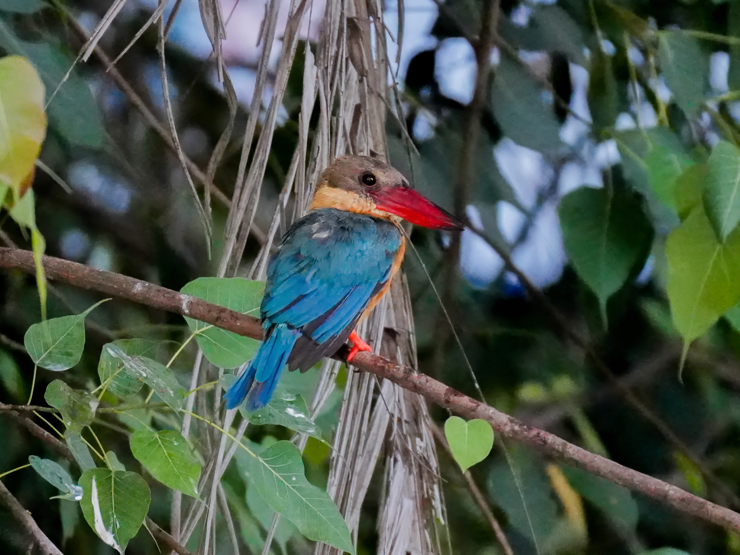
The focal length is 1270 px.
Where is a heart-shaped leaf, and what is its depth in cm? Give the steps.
Position in the image: (726, 187)
Edges: (722, 241), (730, 142)
Apparent size = sqrt((730 - 722)^2 + (241 - 142)^2) = 99 px
Actual size ≈ 7.8 cm
Distance = focal length * actual size / apparent size = 1270 * 7.8 / 99 = 100.1 cm
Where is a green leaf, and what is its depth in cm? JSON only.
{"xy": [717, 260], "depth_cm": 102.1}
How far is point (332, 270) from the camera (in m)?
1.00
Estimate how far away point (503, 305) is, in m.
1.36
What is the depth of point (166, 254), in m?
1.25
